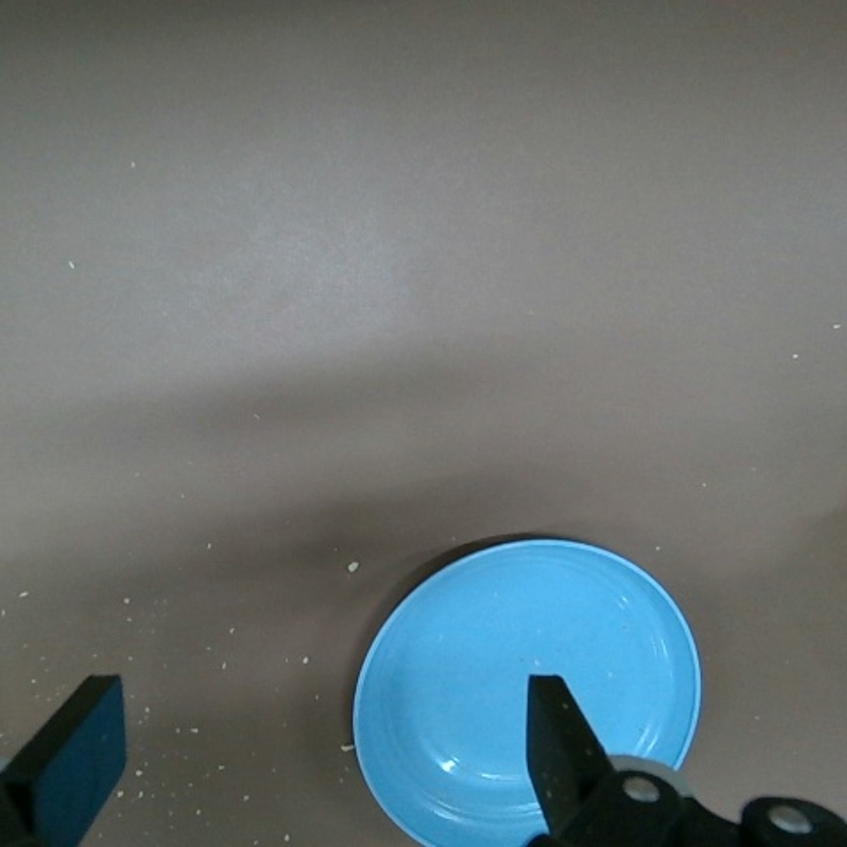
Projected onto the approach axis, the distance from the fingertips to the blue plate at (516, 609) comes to 21.9 cm.
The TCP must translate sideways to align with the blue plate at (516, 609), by 9.2 cm to the right.
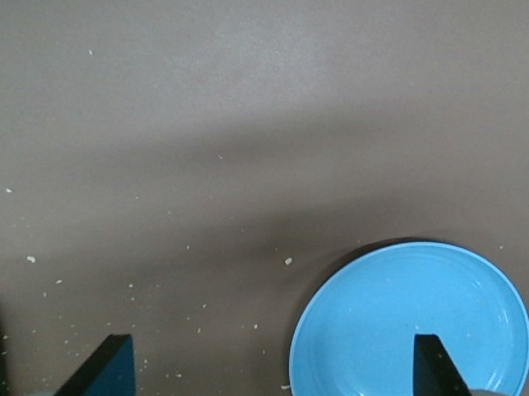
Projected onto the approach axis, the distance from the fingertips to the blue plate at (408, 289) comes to 21.8 cm.
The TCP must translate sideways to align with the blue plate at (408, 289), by 9.4 cm to the right.
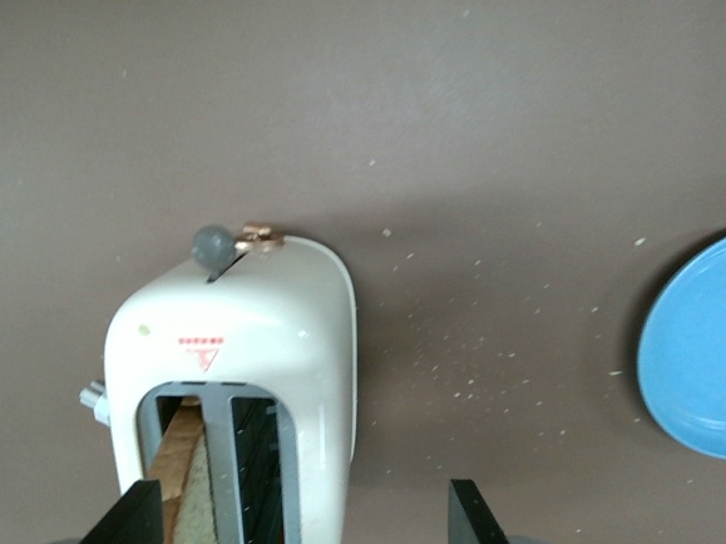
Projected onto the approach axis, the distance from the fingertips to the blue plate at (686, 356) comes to 22.8 cm.
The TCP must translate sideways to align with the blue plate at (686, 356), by 29.3 cm to the right.
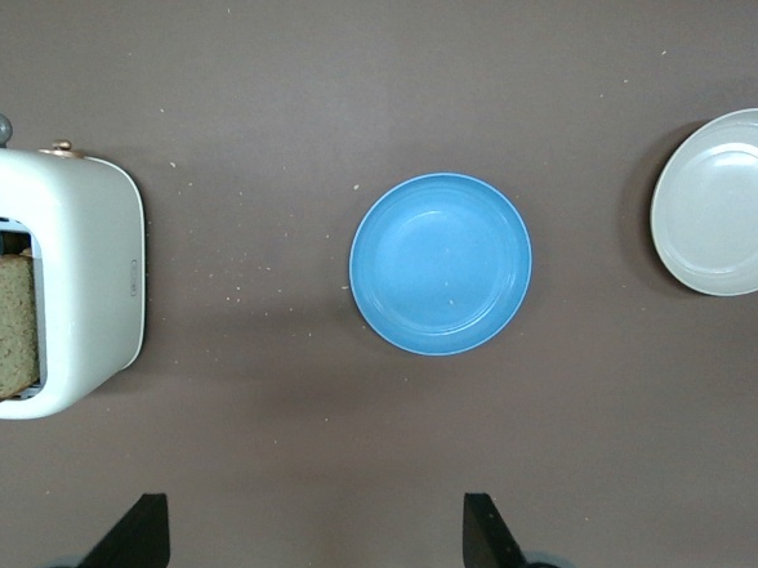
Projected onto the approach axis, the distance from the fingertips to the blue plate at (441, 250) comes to 40.1 cm.
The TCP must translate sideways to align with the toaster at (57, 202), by 21.7 cm to the left.
